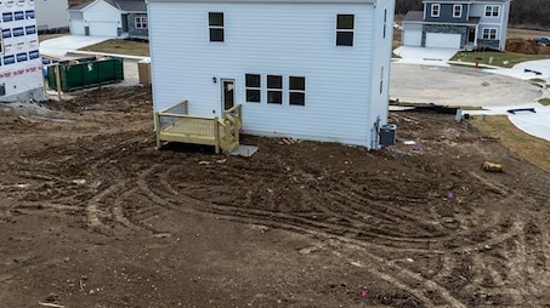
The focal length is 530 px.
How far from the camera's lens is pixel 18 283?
9.51 meters

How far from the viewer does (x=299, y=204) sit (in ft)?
45.9

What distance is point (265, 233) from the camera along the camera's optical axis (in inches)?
486

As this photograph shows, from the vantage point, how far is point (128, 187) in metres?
14.8

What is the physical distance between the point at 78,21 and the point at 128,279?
5481cm

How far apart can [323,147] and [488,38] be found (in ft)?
140

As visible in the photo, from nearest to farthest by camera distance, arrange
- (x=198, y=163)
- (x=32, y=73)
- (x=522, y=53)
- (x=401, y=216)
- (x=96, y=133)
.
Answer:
(x=401, y=216)
(x=198, y=163)
(x=96, y=133)
(x=32, y=73)
(x=522, y=53)

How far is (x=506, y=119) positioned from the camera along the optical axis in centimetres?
2570

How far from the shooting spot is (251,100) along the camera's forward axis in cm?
1922

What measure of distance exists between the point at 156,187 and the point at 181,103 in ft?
18.1

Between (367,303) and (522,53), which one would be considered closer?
(367,303)

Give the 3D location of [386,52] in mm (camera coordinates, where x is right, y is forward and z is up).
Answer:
(4268, 20135, 3882)

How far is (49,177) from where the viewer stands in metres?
15.3

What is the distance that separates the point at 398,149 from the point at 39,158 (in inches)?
490

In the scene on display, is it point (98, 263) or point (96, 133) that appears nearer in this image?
point (98, 263)

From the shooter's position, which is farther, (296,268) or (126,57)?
(126,57)

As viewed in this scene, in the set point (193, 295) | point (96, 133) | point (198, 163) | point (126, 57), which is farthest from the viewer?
point (126, 57)

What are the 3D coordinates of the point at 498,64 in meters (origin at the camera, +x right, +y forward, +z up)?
(18.86, 44.74, 7.55)

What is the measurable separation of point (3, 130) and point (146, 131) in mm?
5835

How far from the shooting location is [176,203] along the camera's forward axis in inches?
546

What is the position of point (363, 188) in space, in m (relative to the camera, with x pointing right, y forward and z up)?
(2.52, 15.09, -0.98)

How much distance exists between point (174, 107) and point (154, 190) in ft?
17.1

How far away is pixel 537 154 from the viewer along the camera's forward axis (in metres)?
19.7
